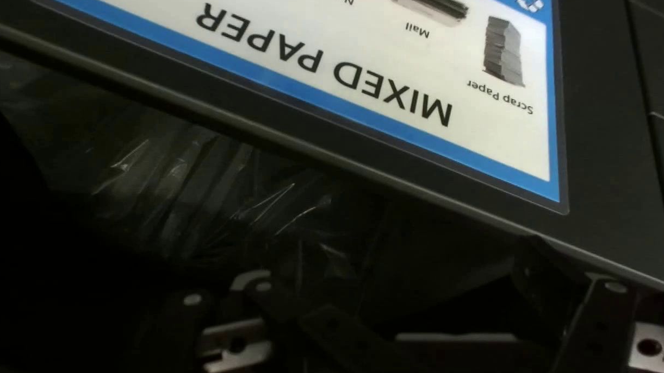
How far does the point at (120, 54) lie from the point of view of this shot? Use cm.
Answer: ~18.8 cm
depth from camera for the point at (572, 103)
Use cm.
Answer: ~26.6 cm
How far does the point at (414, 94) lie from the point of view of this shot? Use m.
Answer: ~0.228 m
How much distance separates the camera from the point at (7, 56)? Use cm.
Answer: ~23.9 cm
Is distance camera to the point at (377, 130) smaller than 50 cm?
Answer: yes
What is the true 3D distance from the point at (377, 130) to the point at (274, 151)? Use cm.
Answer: ~5.5 cm
